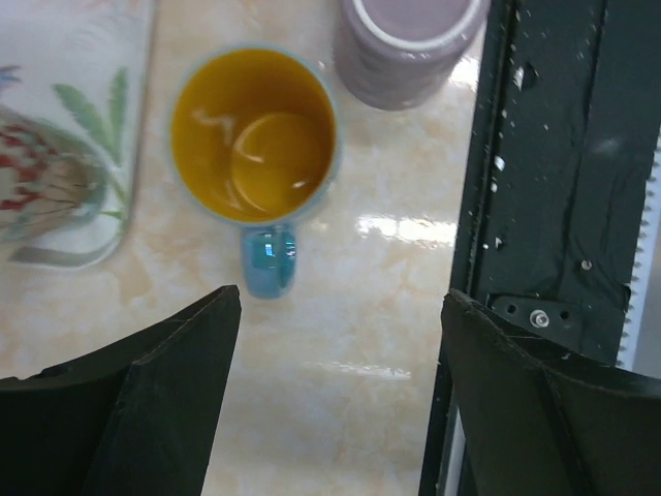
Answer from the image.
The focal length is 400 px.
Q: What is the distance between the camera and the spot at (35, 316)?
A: about 31.2 cm
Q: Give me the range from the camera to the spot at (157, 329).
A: about 10.3 cm
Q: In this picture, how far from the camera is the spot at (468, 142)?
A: about 30.0 cm
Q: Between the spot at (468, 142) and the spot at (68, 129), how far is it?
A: about 29.7 cm
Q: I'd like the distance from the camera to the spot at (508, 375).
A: about 8.8 cm
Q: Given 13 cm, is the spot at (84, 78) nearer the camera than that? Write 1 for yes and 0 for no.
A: 0
